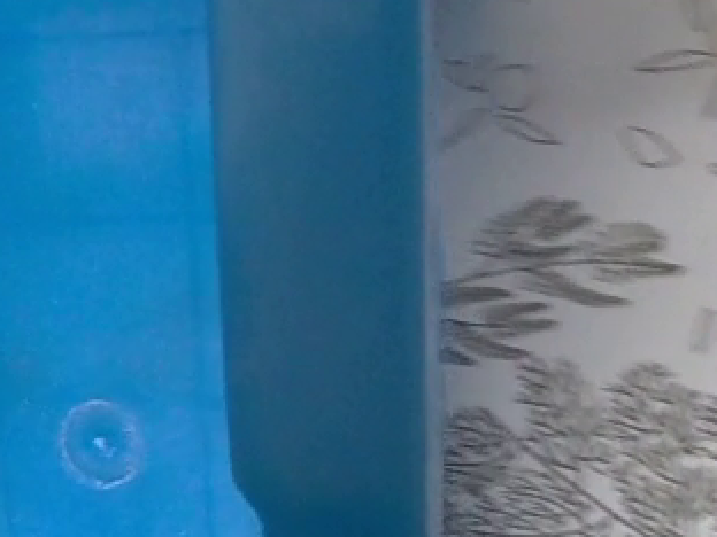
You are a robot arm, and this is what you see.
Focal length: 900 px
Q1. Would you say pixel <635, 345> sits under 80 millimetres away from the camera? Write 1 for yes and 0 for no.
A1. 0

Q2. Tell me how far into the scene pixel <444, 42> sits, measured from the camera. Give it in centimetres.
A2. 15 centimetres

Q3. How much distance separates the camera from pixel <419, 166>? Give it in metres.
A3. 0.05 metres

